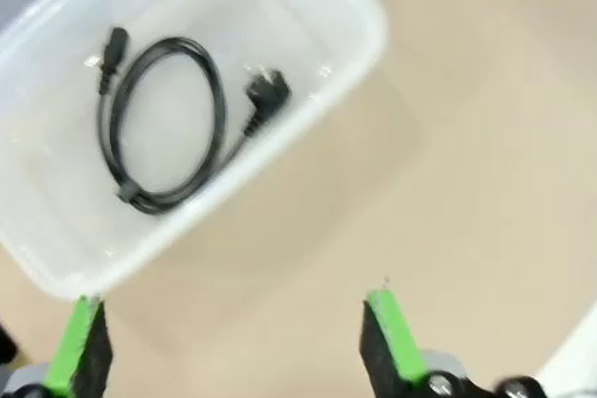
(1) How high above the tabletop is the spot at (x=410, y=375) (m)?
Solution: The spot at (x=410, y=375) is 0.348 m above the tabletop.
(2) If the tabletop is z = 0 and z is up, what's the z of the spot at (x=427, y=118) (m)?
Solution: Measured up from the tabletop, the spot at (x=427, y=118) is at 0.000 m.
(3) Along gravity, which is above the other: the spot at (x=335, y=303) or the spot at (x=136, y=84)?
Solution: Of the spot at (x=335, y=303) and the spot at (x=136, y=84), the spot at (x=136, y=84) is higher.
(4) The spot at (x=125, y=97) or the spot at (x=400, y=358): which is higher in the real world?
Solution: Of the spot at (x=125, y=97) and the spot at (x=400, y=358), the spot at (x=400, y=358) is higher.
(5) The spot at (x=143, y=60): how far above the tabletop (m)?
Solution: Relative to the tabletop, the height of the spot at (x=143, y=60) is 0.030 m.
